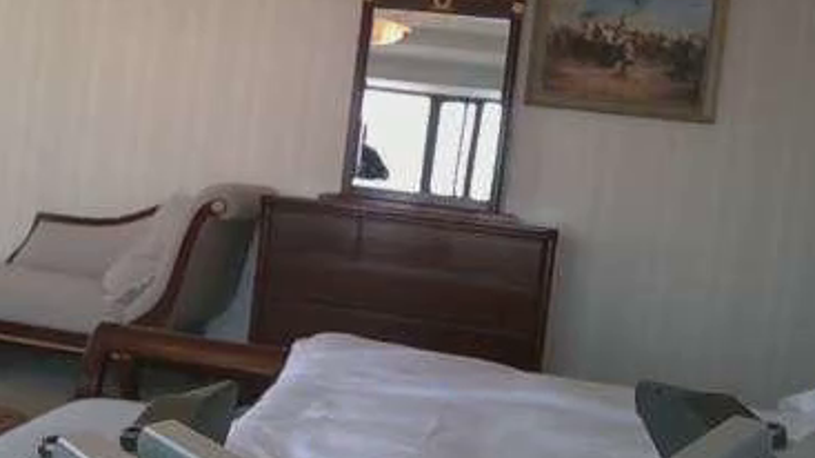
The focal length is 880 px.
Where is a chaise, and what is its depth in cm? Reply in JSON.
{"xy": [161, 265], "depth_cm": 329.5}
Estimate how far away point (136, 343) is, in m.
1.955
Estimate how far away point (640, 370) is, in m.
3.684
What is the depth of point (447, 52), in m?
3.797
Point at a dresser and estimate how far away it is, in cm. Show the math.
Position in the image: (447, 281)
Opposite edges: (259, 266), (548, 295)
Size in the image = √((548 - 259)² + (295 - 266)²) = 290 px
True size ≈ 112.7 cm
Distance = focal length · true size / size in the image = 880 · 112.7 / 290 = 342.0 cm
